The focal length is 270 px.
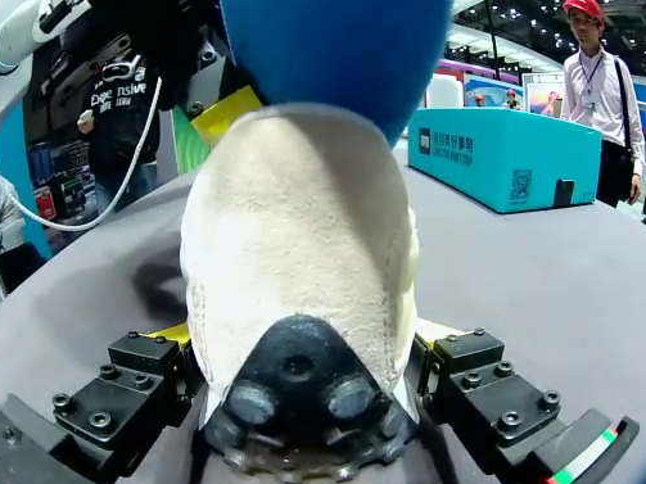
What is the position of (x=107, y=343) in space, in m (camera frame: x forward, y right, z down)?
(0.134, -0.145, 0.074)

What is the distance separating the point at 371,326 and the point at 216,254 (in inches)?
1.82

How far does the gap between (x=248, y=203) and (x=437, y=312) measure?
0.148 metres

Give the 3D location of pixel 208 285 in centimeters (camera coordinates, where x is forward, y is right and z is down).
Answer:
(7.0, -3.1, 1.2)

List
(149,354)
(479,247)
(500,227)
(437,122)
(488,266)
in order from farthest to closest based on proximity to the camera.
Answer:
(437,122) → (500,227) → (479,247) → (488,266) → (149,354)

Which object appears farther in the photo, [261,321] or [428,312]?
[428,312]

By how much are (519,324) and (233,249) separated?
17.9 cm

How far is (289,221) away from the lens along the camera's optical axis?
6.9cm

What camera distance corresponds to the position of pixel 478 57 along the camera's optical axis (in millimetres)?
4998

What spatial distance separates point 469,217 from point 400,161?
441mm

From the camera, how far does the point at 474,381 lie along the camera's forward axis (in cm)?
6.1

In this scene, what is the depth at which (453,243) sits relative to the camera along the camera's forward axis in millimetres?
252

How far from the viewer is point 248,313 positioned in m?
0.066

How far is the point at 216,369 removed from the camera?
2.61 inches

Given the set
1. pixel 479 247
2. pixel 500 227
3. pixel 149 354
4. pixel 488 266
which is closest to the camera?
pixel 149 354

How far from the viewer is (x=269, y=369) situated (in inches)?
2.25

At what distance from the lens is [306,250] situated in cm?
6.9

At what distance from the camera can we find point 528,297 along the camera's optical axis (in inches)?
6.37

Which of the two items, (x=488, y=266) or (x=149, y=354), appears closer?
(x=149, y=354)

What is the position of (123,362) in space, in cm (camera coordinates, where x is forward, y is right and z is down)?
(6.1, -6.0, 3.9)

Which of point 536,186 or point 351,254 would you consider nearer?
point 351,254

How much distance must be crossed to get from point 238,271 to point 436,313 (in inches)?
5.63

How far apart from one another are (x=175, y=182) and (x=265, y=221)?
662 millimetres
